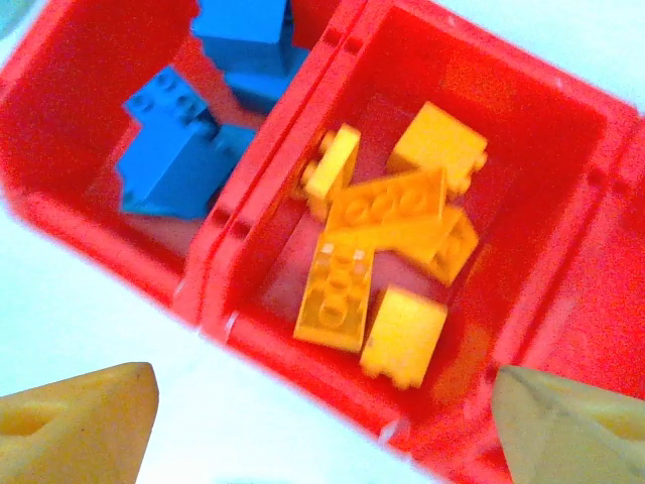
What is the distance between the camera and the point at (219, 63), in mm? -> 202 mm.
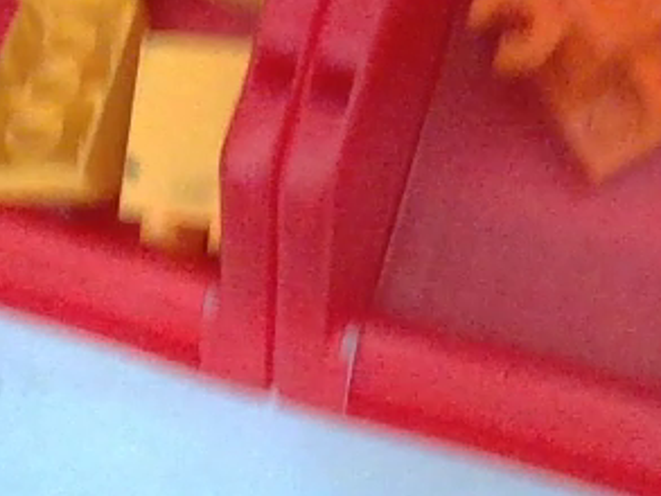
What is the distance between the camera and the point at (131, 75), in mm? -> 206 mm.
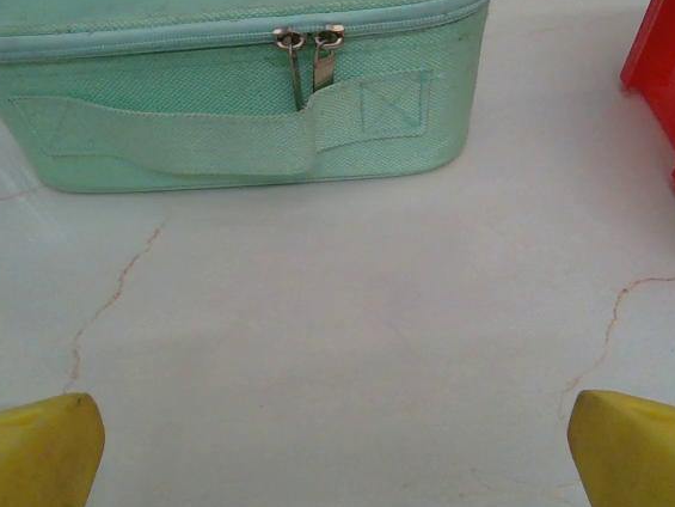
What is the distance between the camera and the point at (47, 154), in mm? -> 238 mm.
